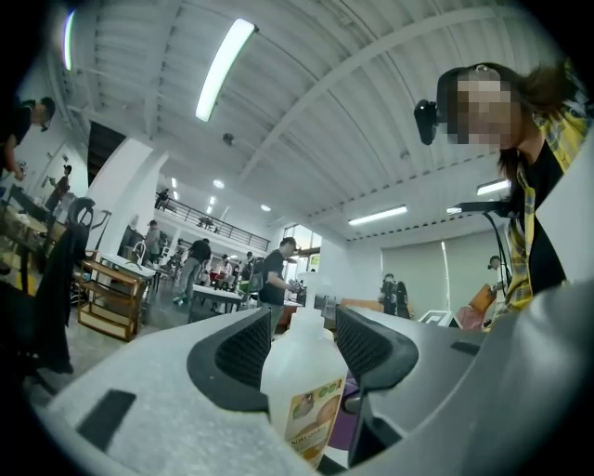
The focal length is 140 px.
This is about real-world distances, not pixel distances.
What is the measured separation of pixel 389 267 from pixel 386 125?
3573 mm

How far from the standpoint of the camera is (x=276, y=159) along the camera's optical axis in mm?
2047

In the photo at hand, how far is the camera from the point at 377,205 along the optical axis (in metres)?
2.689

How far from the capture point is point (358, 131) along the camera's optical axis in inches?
55.97

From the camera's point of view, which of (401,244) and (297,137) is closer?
(297,137)

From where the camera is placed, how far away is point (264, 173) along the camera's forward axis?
238.0cm

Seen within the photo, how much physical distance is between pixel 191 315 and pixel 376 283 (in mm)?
4240

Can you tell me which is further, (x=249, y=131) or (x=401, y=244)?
(x=401, y=244)

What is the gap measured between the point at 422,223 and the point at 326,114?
10.997 ft

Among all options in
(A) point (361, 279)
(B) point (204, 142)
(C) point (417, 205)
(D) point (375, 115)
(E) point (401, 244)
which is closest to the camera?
(D) point (375, 115)

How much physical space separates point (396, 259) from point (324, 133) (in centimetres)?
369.1

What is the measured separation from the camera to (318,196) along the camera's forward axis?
280.2cm

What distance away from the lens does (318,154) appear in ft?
6.131

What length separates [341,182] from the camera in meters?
2.330

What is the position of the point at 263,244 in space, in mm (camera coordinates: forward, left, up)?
(4844, 1397, -182)

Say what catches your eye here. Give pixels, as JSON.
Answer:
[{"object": "soap dispenser", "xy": [306, 386]}]

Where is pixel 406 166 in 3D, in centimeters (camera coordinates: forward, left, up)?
(169.8, -154.5, 108.0)

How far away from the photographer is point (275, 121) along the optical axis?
145.8 cm
